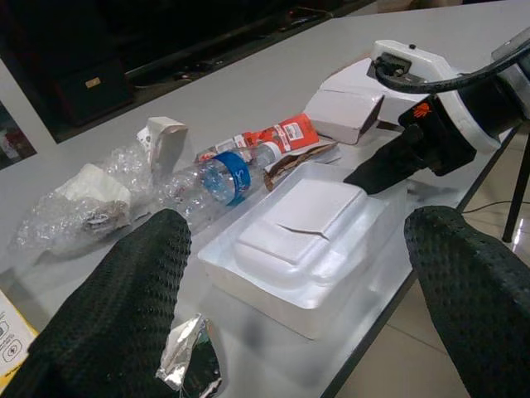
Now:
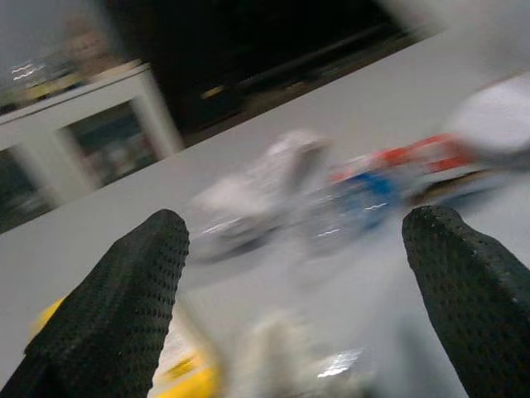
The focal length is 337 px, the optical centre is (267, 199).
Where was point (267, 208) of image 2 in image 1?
[129, 195]
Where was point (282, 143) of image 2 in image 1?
[147, 130]
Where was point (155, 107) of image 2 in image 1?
[22, 99]
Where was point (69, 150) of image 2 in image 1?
out of view
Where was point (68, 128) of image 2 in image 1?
out of view
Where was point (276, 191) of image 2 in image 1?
[139, 178]
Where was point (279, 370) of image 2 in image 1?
hidden
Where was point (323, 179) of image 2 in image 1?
[189, 163]
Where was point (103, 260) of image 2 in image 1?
on the gripper
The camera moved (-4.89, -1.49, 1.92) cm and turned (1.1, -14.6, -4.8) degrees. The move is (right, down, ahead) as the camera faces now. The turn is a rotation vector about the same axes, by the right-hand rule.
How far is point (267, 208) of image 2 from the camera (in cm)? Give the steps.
Match in image 1: (129, 195)
Lens distortion: small
Corrected for the turn = (129, 195) rotated by (-1.1, 14.6, 4.8) degrees = (222, 194)
Parallax in x = 222 - 267 = -45 px
Pixels from centre = 222 - 267 = -45 px
Depth = (focal length × move right - pixels from centre × move ahead) / parallax = (337 × (-4.89) - (-45) × 1.92) / (-45) = (-1647.93 - (-86.4)) / (-45) = -1561.53 / (-45) = 34.7 cm
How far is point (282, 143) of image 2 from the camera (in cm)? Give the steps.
Match in image 1: (147, 130)
Lens distortion: small
Corrected for the turn = (147, 130) rotated by (-1.1, 14.6, 4.8) degrees = (243, 134)
Parallax in x = 243 - 282 = -39 px
Pixels from centre = 243 - 267 = -24 px
Depth = (focal length × move right - pixels from centre × move ahead) / parallax = (337 × (-4.89) - (-24) × 1.92) / (-39) = (-1647.93 - (-46.08)) / (-39) = -1601.85 / (-39) = 41.1 cm
